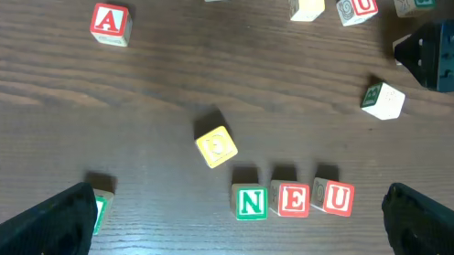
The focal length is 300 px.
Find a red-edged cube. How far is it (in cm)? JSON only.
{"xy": [288, 192], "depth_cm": 28.5}
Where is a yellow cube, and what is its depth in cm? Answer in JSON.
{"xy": [215, 145], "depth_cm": 27.8}
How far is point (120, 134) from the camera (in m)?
0.292
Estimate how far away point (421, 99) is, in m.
0.365
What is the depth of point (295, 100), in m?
0.333
